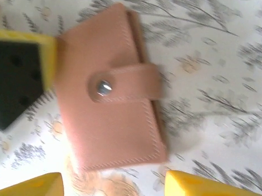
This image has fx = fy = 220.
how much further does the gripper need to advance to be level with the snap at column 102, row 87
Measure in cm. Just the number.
6.3

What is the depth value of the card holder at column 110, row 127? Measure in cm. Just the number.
14.6

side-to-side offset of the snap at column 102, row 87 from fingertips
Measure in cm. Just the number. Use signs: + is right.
-0.7

